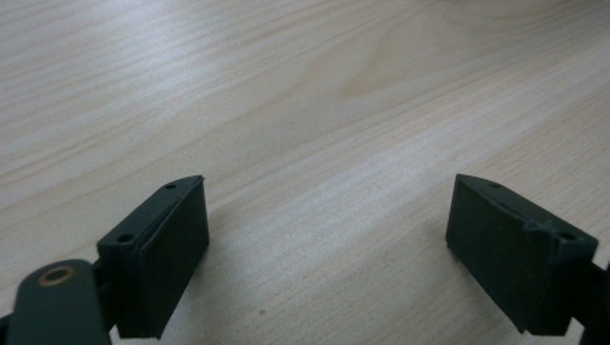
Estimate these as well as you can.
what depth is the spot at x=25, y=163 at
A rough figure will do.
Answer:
5 inches
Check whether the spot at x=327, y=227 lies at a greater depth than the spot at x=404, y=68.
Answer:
no
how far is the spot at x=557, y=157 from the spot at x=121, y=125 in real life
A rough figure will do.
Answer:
7 inches
